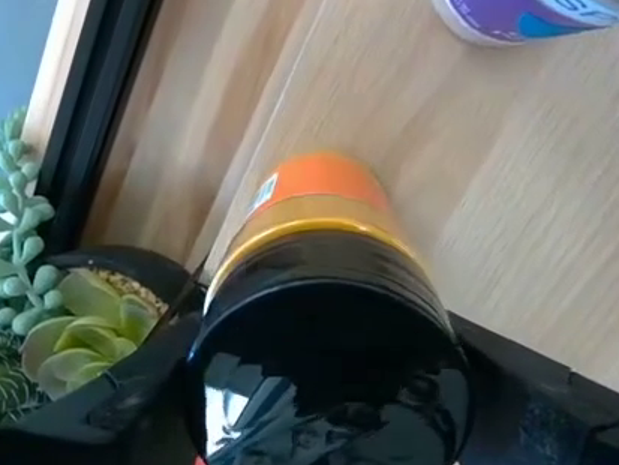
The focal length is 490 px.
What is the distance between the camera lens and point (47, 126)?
0.690 ft

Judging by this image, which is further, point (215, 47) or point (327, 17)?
point (215, 47)

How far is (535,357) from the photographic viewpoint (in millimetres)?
82

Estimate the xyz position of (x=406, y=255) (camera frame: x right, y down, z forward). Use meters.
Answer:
(0.018, 0.004, 0.090)

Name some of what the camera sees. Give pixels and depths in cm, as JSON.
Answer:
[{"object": "black cap", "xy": [324, 365], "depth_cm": 7.1}, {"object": "small potted succulent", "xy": [47, 318], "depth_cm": 17.3}]

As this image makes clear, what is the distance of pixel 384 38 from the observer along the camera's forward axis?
6.31 inches

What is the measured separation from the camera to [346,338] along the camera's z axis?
70mm

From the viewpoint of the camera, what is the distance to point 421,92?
0.164 m

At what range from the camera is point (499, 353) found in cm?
8.2

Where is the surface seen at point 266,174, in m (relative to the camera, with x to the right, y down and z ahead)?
(-0.016, -0.021, 0.175)

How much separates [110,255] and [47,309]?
0.032 meters

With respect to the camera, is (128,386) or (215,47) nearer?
(128,386)

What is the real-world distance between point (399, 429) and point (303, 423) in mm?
14

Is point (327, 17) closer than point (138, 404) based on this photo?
No

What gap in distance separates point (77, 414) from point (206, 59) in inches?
7.04

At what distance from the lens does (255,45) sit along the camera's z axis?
205 mm

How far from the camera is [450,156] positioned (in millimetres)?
170

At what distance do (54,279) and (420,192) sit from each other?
13.9cm
